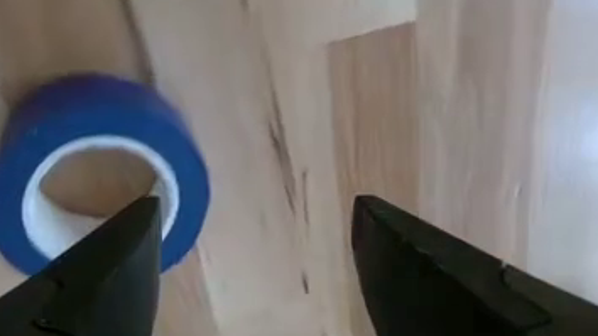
Operator: How far is the blue roll at 98,173 from the surface at 543,309?
Robot: 13.2 centimetres.
Operator: What is the distance between the surface at 394,139 and the surface at 195,210, measured point to point?
Robot: 8.4 centimetres.
Operator: What's the depth of the surface at 195,210 in this frame?
Robot: 15.7 centimetres.
Operator: I'd like the distance from the camera to the blue roll at 98,173.
Robot: 16.5 centimetres.
Operator: camera to the surface at 429,206 distance pls
Robot: 23.0 centimetres.
Operator: I want to know how far the surface at 394,139 is from the camera.
Robot: 20.7 centimetres.
Operator: I'm trying to figure out if the surface at 578,119 or the surface at 279,54 is closer to the camera. Which?
Robot: The surface at 279,54.
